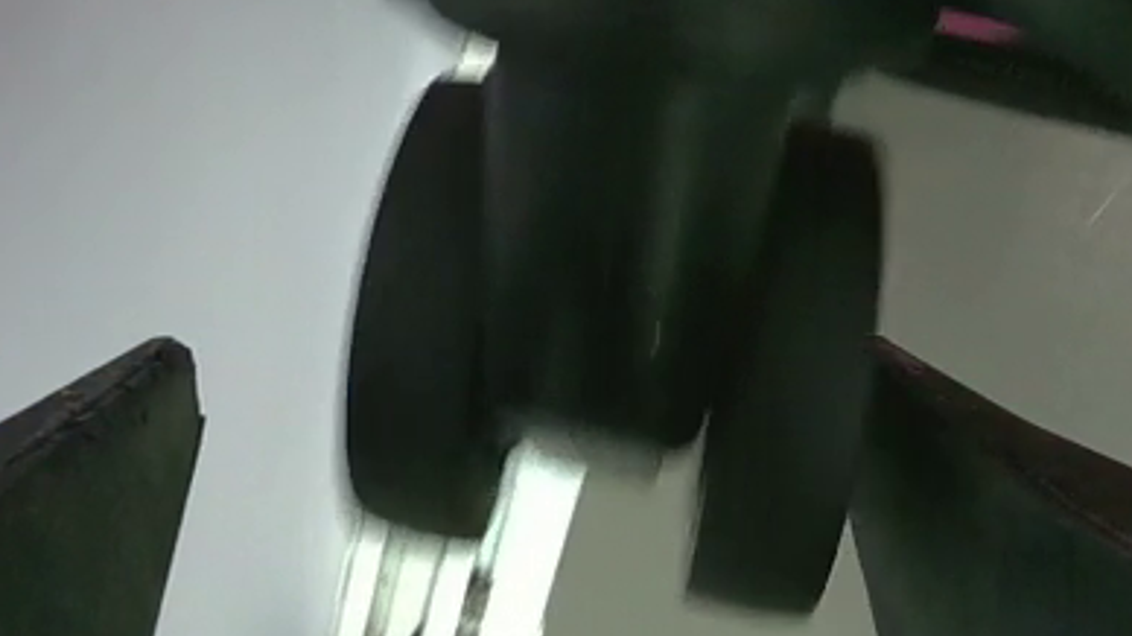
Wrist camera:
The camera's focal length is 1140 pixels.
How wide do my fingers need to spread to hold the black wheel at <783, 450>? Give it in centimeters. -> It measures about 1.2 cm.
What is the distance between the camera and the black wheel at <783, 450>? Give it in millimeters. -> I'd say 98 mm.
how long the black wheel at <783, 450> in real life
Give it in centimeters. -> About 4.4 cm.
